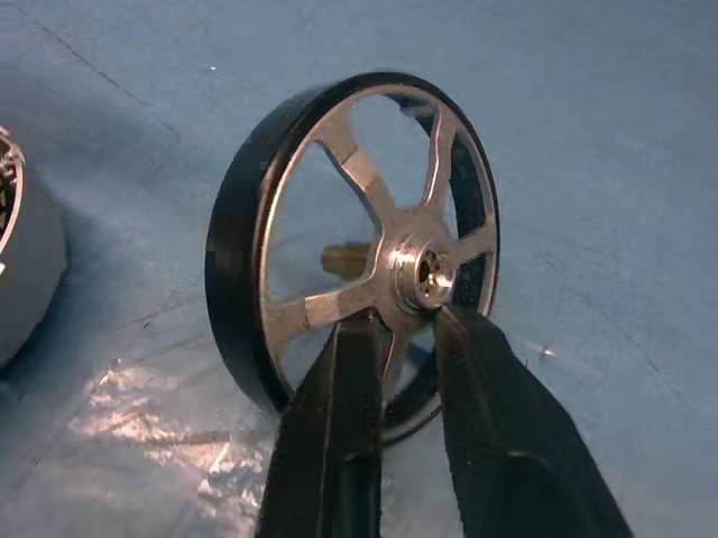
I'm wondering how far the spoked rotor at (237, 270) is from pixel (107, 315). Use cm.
approx. 7.8 cm
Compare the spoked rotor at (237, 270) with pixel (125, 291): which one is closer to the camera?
the spoked rotor at (237, 270)
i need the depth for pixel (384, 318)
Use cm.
approx. 9.7 cm
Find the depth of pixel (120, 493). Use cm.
approx. 11.4 cm
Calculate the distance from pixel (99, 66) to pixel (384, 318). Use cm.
approx. 17.0 cm
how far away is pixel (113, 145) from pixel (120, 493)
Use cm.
approx. 12.0 cm
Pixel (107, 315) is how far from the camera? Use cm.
approx. 13.5 cm
